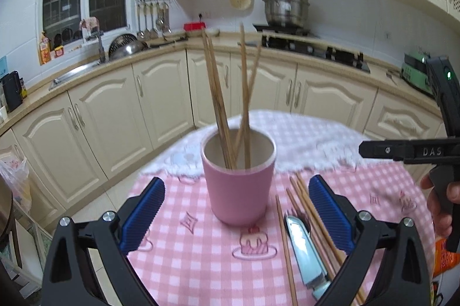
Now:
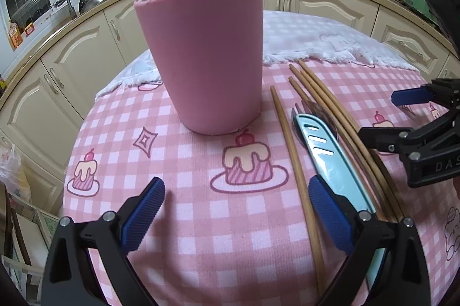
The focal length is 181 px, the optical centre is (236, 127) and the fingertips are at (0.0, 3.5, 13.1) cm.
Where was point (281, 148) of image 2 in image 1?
[274, 236]
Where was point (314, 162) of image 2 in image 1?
[293, 245]
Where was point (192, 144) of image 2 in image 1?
[221, 229]
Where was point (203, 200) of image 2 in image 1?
[227, 261]
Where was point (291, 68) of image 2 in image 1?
[290, 178]
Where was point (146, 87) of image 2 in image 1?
[186, 180]
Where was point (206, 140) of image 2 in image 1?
[230, 228]
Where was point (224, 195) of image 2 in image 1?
[239, 260]
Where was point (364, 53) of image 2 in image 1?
[348, 160]
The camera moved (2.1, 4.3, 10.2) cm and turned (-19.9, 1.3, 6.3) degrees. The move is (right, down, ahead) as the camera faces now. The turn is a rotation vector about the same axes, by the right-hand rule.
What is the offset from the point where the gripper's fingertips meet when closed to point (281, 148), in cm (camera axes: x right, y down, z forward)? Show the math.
Same point in image 1: (274, 236)
Lens distortion: too large to triangulate
Depth: about 13.6 cm
Right of the camera = (x - centre x) * depth / focal length = (281 - 236) * 13.6 / 181 = 3.4 cm
Down from the camera = (y - centre y) * depth / focal length = (148 - 127) * 13.6 / 181 = 1.6 cm
Offset = (right, down, depth) - fingertips = (3.4, 1.6, 13.6) - (0.0, 3.5, 13.1) = (3.4, -1.9, 0.5) cm
Is that point where the fingertips would close? maybe
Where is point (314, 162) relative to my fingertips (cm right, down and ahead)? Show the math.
Same point in image 1: (293, 245)
Lens distortion: too large to triangulate
Depth: about 11.8 cm
Right of the camera: about 5.6 cm
Down from the camera: about 2.4 cm
Offset = (right, down, depth) - fingertips = (5.6, 2.4, 11.8) - (0.0, 3.5, 13.1) = (5.6, -1.1, -1.3) cm
Is that point where the fingertips would close? no
